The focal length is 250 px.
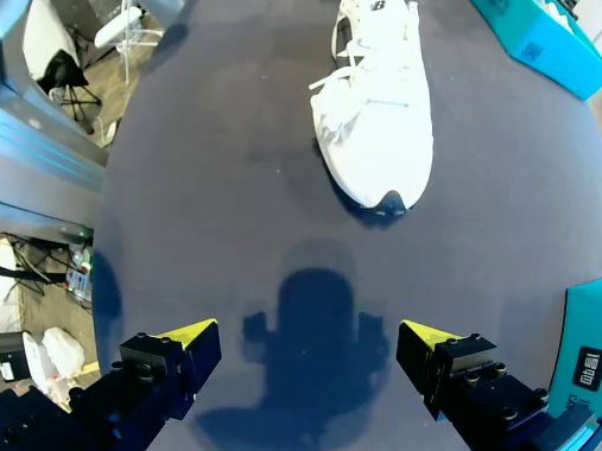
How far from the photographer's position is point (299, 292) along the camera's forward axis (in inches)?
8.60

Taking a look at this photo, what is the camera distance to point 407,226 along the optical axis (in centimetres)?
22.1

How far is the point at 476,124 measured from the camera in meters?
0.234

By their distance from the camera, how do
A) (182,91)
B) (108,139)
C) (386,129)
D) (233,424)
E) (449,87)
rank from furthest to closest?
(108,139) > (182,91) > (449,87) > (233,424) > (386,129)

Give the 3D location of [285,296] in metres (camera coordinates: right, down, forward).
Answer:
(-0.014, 0.064, 0.219)

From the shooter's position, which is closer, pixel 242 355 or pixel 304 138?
pixel 242 355

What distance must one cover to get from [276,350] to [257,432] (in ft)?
0.350

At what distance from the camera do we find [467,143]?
23.1 cm

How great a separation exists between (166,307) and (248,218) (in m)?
0.130

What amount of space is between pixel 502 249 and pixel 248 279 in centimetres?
27.0

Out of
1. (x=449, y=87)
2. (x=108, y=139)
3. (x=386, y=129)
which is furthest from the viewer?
(x=108, y=139)

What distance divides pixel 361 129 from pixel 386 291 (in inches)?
5.55

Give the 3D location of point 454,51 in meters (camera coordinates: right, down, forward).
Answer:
(0.228, -0.269, 0.257)

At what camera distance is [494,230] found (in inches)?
8.31

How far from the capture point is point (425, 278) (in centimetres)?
21.1

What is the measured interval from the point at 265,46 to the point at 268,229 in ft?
0.836

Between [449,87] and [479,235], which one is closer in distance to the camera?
[479,235]

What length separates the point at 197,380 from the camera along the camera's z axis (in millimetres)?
79

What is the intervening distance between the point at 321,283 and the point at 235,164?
145 millimetres

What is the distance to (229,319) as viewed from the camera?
0.219 meters

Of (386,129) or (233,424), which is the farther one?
(233,424)

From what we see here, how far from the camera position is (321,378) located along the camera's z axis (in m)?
0.202

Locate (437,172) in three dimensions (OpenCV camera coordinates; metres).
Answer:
(0.141, -0.056, 0.228)
